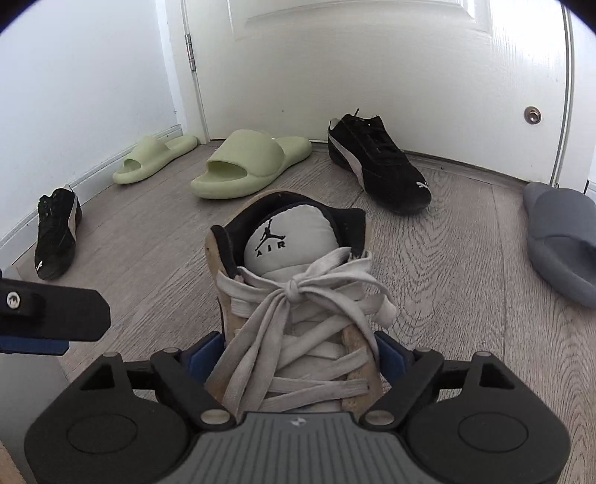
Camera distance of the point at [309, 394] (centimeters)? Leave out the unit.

10.2

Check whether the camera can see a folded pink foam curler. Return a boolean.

false

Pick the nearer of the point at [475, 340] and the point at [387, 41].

point at [475, 340]

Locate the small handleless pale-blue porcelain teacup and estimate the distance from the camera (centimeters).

not found

